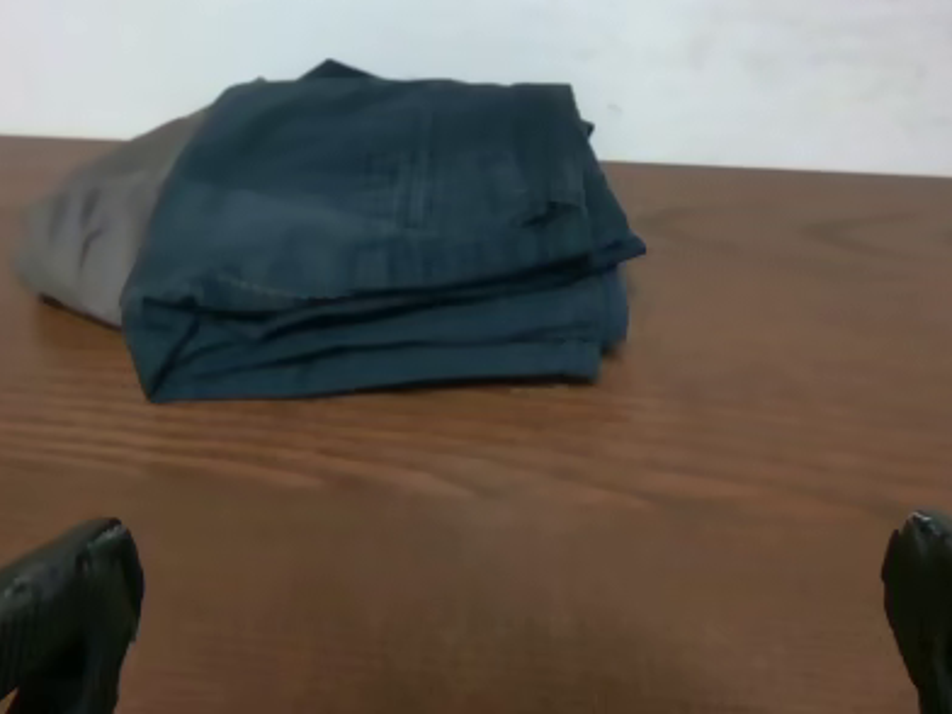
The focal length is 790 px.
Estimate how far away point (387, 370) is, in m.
0.368
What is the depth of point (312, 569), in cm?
28.6
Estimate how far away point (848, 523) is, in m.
0.311
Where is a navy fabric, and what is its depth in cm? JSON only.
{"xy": [389, 244], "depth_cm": 38.3}
